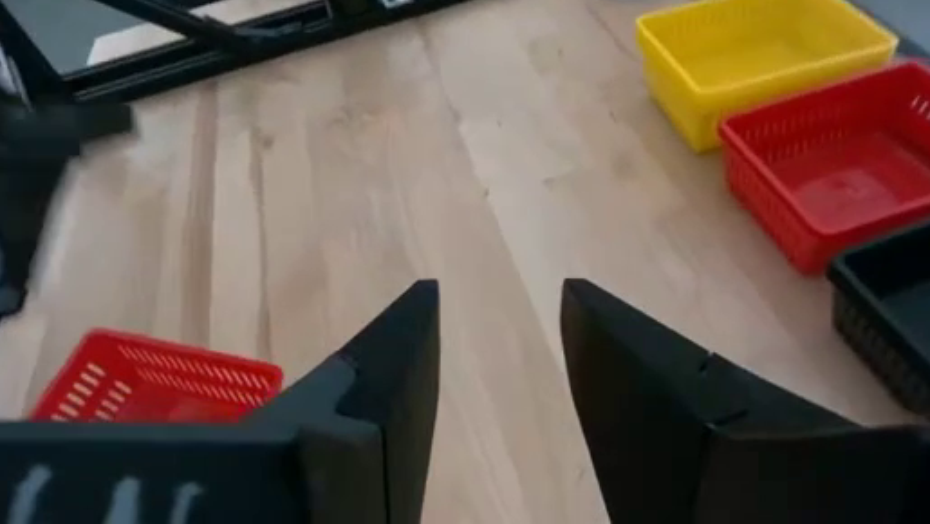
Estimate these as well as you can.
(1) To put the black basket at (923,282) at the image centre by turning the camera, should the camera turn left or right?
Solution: Right
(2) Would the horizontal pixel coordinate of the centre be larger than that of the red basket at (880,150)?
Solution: No
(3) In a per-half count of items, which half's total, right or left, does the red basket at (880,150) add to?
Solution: Right
